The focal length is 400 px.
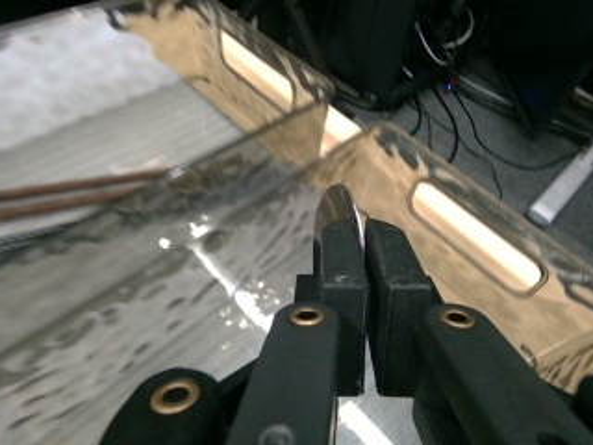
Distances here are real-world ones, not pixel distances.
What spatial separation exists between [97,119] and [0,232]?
10.7 cm

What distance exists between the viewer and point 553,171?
127.4cm

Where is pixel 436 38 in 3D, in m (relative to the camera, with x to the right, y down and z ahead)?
(0.461, -0.607, 1.296)

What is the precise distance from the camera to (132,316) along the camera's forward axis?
0.175 metres

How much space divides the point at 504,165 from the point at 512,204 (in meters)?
0.164

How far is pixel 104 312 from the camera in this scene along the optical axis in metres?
0.160

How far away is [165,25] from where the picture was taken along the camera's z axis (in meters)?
0.302

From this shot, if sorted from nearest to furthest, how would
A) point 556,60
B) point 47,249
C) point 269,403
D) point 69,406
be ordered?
point 269,403, point 47,249, point 69,406, point 556,60

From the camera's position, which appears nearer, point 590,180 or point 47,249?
point 47,249

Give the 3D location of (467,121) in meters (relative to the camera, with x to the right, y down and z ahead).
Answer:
(0.606, -0.357, 1.390)

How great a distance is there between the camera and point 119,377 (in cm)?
20.1

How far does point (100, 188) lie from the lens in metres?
0.268

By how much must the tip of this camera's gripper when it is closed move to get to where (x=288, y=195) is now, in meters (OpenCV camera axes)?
(-0.019, -0.020, 0.091)

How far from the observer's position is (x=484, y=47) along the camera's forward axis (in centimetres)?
147.3

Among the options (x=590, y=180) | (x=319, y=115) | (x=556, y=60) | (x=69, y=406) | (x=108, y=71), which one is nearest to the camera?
(x=69, y=406)

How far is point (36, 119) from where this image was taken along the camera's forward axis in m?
0.284

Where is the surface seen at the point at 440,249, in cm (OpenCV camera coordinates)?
(8.6, 1.6, 23.5)

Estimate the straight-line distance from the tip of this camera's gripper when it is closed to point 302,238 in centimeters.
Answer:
14.3

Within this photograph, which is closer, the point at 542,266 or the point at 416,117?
the point at 542,266

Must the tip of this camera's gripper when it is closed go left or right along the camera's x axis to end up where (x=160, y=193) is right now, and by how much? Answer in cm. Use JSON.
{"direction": "left", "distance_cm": 7.7}

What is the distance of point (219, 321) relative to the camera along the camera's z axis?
22.3 centimetres

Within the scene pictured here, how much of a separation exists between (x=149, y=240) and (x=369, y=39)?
1.188m

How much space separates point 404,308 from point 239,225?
126mm

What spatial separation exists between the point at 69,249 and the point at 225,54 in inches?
7.64

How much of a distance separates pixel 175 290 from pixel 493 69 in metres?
1.641

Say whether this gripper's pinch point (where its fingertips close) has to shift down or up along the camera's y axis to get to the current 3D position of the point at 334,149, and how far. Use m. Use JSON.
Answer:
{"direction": "up", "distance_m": 0.044}

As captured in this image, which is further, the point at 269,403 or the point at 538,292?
the point at 538,292
